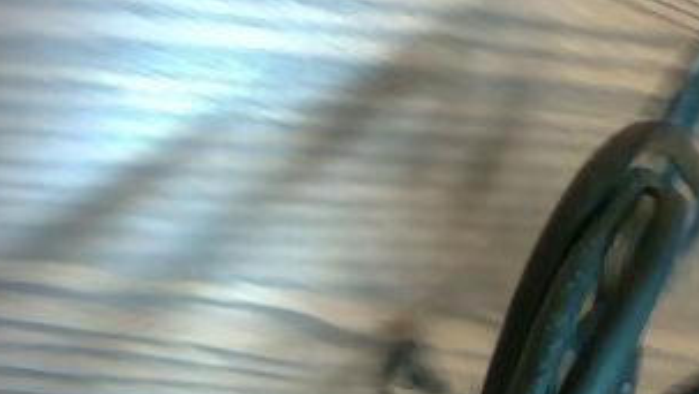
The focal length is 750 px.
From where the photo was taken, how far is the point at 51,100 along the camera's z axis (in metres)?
0.210

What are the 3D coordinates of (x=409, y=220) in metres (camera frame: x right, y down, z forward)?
(0.020, 0.008, 0.249)

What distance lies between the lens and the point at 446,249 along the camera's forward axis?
255 millimetres

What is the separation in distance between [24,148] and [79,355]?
5.6 centimetres

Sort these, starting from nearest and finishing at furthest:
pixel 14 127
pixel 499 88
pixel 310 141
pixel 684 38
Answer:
pixel 14 127 < pixel 310 141 < pixel 499 88 < pixel 684 38

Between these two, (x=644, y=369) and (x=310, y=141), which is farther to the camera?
(x=644, y=369)

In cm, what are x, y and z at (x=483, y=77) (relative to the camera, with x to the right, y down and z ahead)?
(4.6, -4.1, 25.6)

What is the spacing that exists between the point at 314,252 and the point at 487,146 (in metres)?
0.071

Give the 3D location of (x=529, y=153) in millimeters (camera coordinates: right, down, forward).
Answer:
(65, -16, 265)

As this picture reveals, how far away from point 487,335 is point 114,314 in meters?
0.123

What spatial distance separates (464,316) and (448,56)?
8.9cm

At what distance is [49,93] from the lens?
0.687ft

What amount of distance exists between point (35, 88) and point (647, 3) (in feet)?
0.694

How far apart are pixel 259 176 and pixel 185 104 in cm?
2.8

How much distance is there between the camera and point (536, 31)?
0.262 meters

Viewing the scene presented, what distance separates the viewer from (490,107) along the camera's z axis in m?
0.257

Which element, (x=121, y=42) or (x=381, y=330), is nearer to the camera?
(x=121, y=42)

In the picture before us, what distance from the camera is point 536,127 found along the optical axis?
10.43 inches

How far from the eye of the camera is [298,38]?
0.760 feet

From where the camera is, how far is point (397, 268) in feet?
0.816

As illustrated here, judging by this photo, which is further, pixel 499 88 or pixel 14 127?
pixel 499 88

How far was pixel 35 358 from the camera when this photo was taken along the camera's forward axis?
0.212 m

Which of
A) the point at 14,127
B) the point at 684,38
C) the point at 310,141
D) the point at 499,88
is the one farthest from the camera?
the point at 684,38
